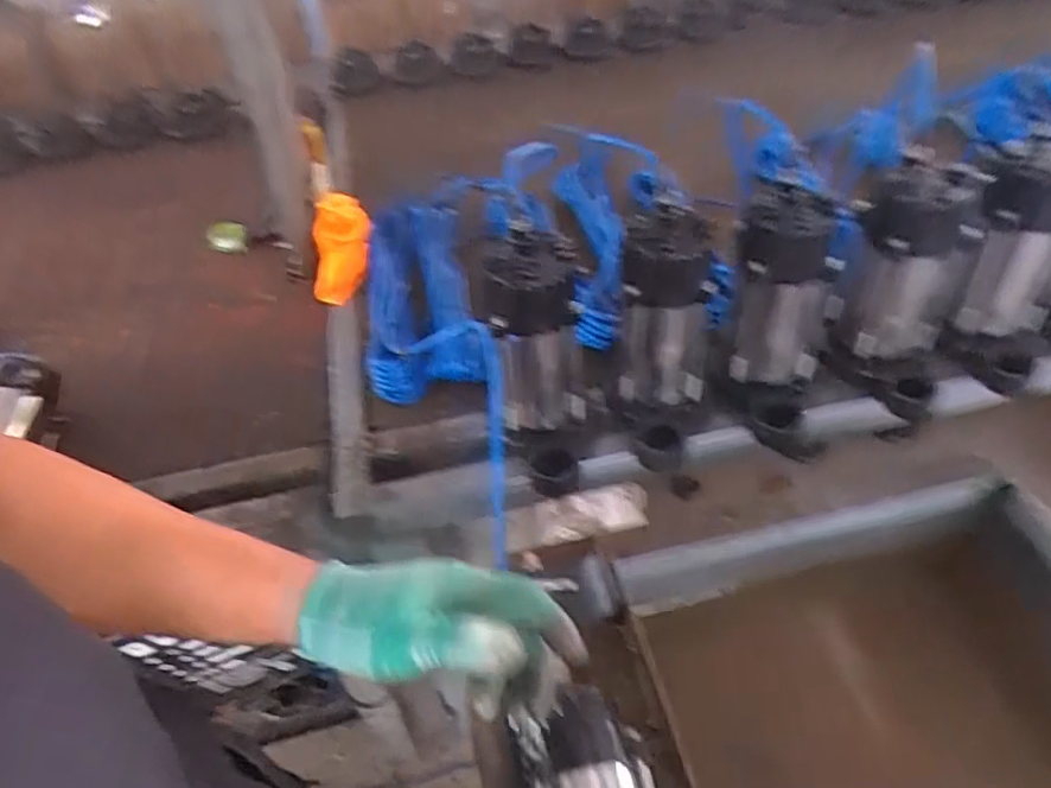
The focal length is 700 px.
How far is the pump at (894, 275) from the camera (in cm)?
75.8
